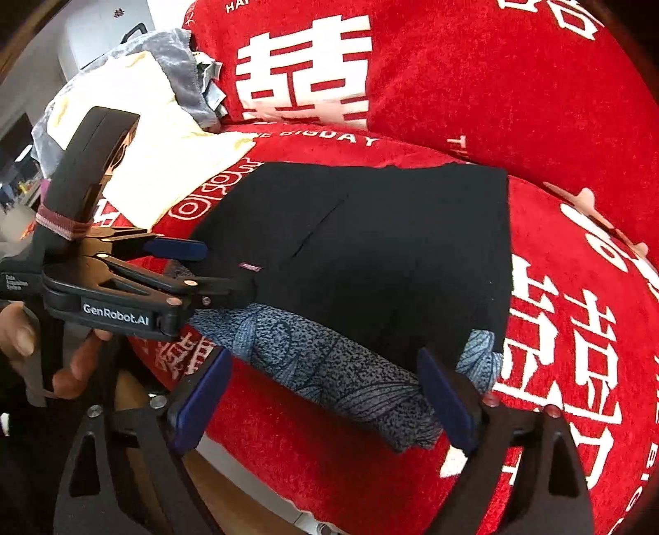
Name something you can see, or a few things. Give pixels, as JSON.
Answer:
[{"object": "pants", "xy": [391, 247]}, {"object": "grey garment", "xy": [181, 74]}]

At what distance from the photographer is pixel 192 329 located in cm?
24.0

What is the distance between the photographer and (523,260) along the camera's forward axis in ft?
0.66

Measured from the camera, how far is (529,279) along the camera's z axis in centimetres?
18.4

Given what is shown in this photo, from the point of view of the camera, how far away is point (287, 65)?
1.286 feet

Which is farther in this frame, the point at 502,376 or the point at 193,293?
the point at 502,376

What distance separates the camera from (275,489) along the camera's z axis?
15.7cm

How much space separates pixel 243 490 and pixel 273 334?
0.20m

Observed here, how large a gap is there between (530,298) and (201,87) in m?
0.80

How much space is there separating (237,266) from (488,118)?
411 mm

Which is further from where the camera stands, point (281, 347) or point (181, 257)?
point (181, 257)

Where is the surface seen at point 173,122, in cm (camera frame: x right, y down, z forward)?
(-35.6, -37.8, 43.5)

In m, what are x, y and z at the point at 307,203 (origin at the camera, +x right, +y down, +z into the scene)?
(-0.014, -0.067, 0.209)

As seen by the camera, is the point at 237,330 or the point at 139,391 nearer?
the point at 237,330

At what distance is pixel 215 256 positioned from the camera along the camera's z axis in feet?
0.67

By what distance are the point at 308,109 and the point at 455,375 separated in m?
0.56

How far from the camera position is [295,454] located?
0.16 meters

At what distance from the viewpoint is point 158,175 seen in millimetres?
388
